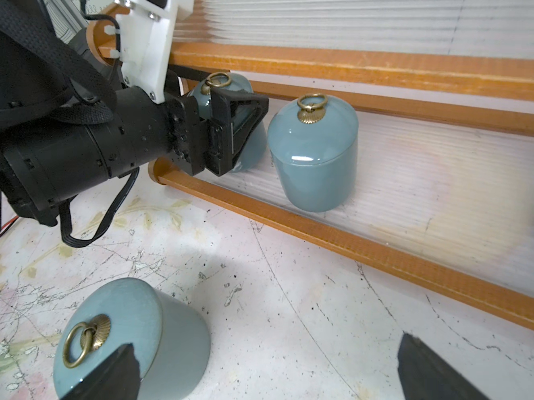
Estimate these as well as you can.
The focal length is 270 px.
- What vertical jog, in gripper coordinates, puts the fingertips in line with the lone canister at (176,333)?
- Down: 8.3 centimetres
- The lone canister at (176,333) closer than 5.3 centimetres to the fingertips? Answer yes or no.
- No
